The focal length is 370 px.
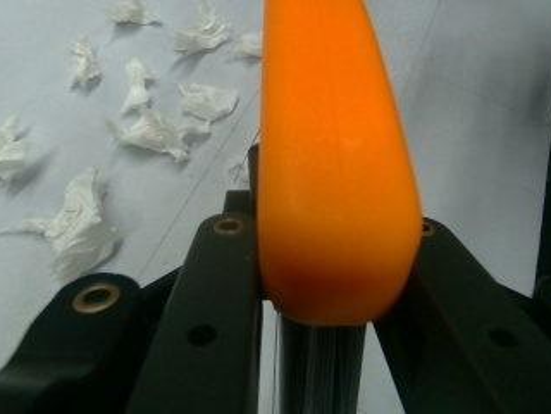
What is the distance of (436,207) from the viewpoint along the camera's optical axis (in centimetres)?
22.9

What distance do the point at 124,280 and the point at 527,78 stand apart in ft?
1.10

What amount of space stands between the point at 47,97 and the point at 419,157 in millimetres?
242

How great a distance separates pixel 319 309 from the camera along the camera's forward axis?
0.227ft

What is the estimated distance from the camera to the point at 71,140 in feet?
0.73

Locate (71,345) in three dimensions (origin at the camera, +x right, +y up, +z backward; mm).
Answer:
(-30, -21, -55)

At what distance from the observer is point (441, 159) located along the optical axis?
24.6cm

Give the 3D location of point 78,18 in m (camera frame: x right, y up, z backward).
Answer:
(-0.143, 0.137, -0.267)

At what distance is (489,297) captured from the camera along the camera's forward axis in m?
0.06

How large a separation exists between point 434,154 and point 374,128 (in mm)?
195

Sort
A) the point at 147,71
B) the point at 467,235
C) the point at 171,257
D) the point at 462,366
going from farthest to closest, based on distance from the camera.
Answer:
the point at 147,71 > the point at 467,235 > the point at 171,257 > the point at 462,366

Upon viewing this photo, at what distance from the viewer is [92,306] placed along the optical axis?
0.211ft

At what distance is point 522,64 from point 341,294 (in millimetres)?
323

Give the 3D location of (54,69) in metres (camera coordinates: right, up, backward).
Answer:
(-0.147, 0.091, -0.245)

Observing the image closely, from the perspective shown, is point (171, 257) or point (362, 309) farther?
point (171, 257)

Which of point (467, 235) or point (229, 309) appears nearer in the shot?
point (229, 309)

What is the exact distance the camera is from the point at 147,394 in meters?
0.05

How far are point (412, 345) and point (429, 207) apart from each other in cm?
17.5

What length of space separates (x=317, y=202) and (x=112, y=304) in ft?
0.13

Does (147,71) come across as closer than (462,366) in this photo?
No

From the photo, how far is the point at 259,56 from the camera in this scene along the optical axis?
0.870ft

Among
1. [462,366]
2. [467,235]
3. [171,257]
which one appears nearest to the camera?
[462,366]

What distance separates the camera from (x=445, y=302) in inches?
2.46
